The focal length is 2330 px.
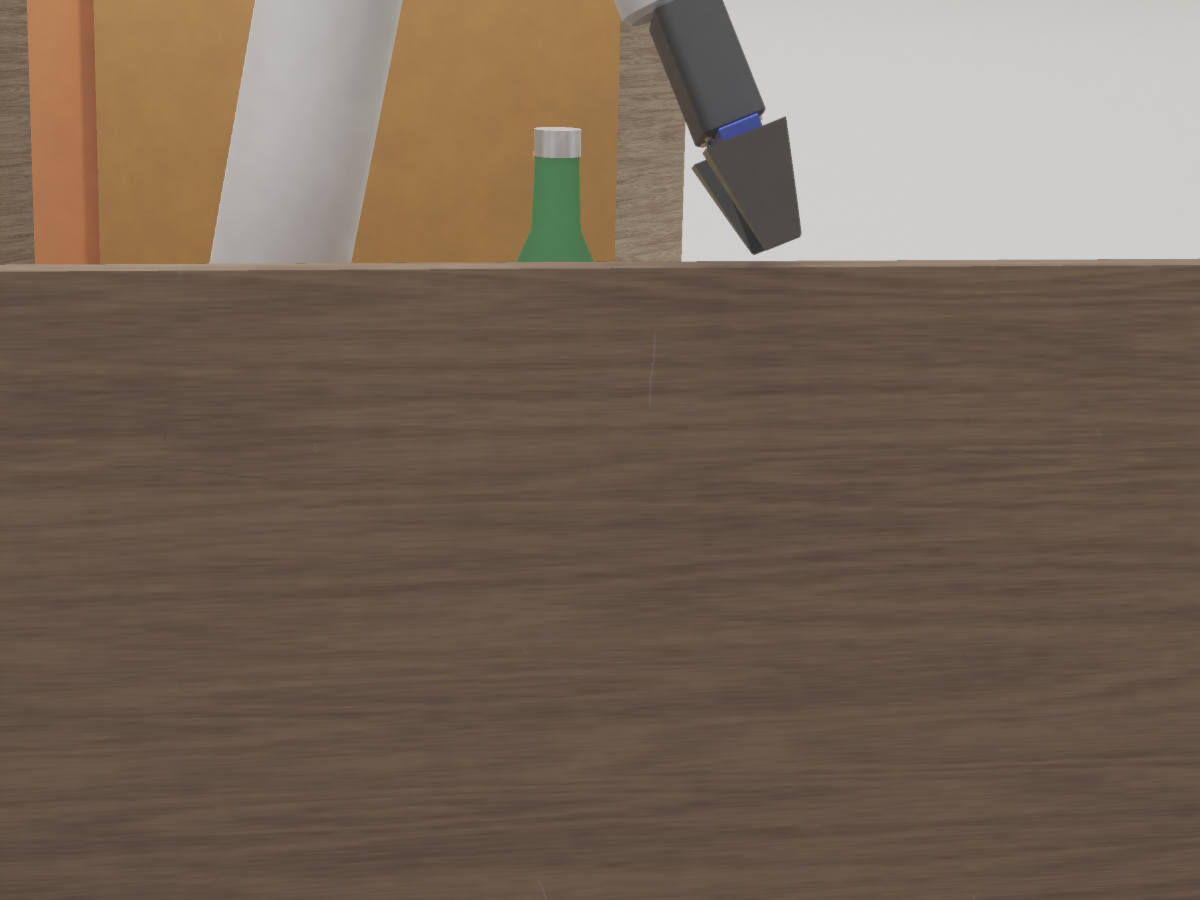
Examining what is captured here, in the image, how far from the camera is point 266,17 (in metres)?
1.106

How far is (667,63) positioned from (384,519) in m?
0.230

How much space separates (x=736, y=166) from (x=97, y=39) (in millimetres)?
2045

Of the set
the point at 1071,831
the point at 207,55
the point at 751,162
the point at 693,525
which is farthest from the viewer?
the point at 207,55

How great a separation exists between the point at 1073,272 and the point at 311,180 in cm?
36.4

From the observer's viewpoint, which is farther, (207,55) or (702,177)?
(207,55)

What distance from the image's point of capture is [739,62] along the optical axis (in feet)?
3.128

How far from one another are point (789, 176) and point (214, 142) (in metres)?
2.037

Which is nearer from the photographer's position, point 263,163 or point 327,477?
point 327,477

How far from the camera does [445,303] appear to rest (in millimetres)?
986

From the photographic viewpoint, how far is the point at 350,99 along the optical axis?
1115mm

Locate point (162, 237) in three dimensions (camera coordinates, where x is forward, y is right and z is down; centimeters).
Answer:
(289.9, -54.4, -26.4)

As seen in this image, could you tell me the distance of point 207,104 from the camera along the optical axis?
2.875m

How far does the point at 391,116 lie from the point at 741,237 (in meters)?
1.944

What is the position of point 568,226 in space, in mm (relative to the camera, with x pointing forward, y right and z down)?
(1480, -20, -142)

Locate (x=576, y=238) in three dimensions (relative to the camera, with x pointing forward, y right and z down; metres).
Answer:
(1.484, -0.015, -0.135)

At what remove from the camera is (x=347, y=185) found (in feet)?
3.731

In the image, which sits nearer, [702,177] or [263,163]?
[702,177]

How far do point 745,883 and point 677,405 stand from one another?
0.228 metres

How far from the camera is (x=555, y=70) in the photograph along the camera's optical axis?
9.667 ft

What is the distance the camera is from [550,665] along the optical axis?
103.0 centimetres

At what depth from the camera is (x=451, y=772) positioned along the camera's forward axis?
3.388 feet

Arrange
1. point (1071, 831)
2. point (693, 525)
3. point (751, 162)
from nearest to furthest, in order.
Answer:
point (751, 162) → point (693, 525) → point (1071, 831)
